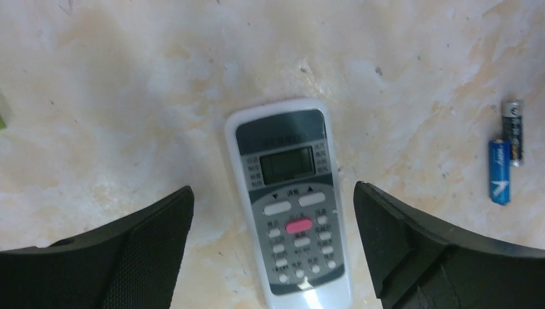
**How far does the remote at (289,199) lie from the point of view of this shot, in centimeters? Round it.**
15 cm.

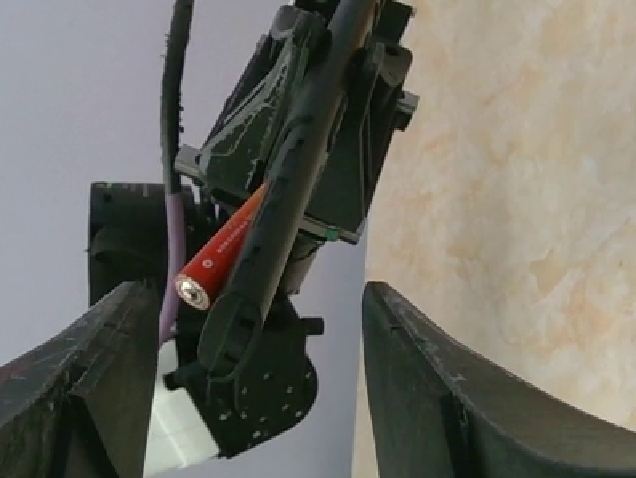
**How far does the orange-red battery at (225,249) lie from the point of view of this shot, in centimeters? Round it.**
16 cm.

